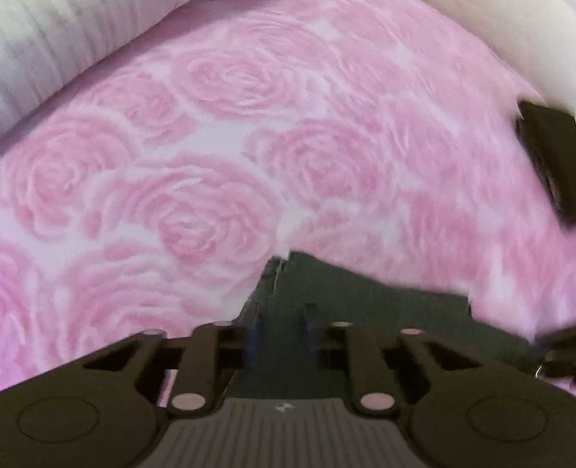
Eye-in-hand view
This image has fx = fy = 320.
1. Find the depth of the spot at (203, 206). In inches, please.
9.7 inches
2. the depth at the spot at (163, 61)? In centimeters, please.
30.0 centimeters
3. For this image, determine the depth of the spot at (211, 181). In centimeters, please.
25.8 centimeters
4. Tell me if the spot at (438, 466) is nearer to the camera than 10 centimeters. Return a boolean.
true
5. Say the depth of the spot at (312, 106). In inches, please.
12.8 inches
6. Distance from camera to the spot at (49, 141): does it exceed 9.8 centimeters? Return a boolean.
true
